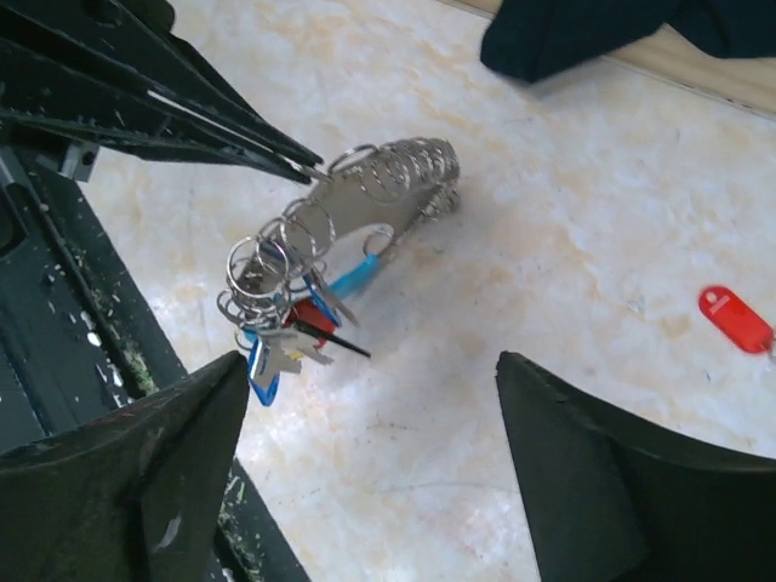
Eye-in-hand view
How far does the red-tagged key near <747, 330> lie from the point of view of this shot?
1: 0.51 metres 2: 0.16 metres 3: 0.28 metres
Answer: 3
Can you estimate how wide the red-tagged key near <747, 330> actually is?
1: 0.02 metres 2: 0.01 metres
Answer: 1
